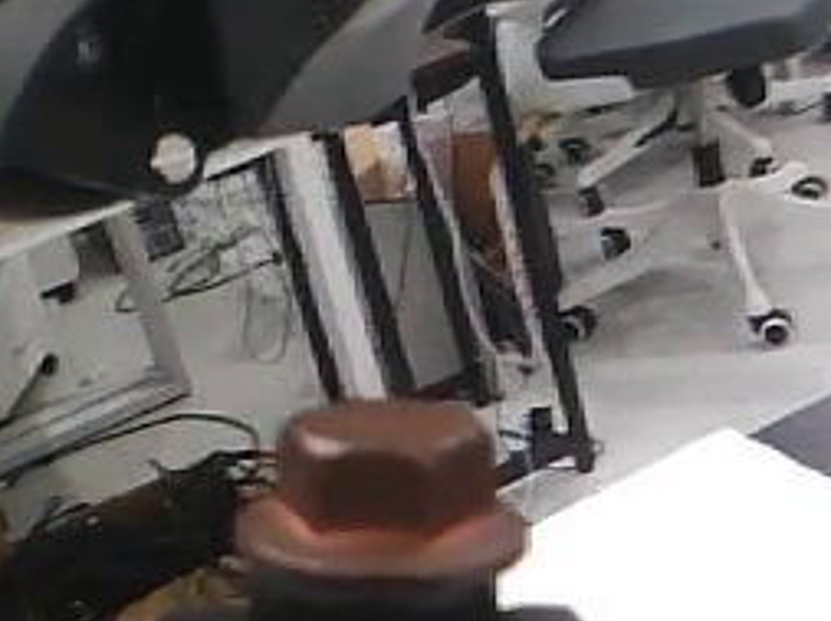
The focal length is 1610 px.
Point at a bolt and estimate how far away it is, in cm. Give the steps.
Location: (382, 481)
Edges: (381, 578), (385, 404)
Span in the image = √((385 − 381)² + (578 − 404)²) = 174 px
Actual span ≈ 1.2 cm
Distance from the camera = focal length × actual span / span in the image = 1610 × 1.2 / 174 = 11.1 cm
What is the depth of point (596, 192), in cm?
313.8
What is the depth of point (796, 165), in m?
2.899
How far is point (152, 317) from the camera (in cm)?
297.9
